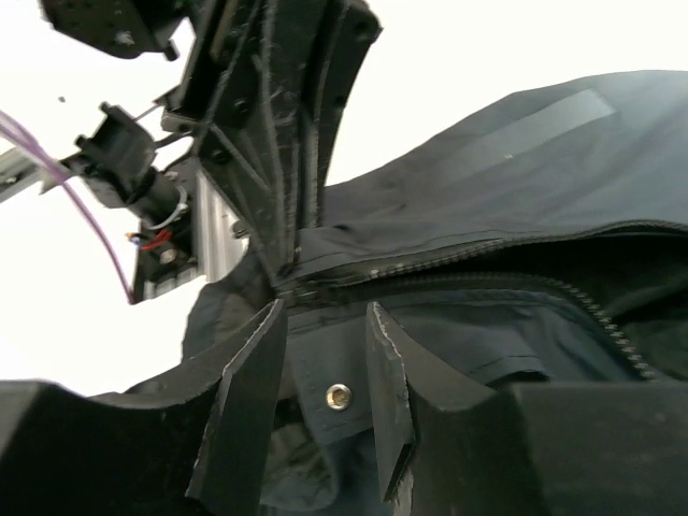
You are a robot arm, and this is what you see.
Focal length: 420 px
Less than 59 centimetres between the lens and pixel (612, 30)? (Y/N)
Y.
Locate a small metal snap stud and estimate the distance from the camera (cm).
(338, 396), 18.3 centimetres
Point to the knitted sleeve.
Can't see any knitted sleeve.
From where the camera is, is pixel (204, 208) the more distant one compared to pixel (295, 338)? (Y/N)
Y.
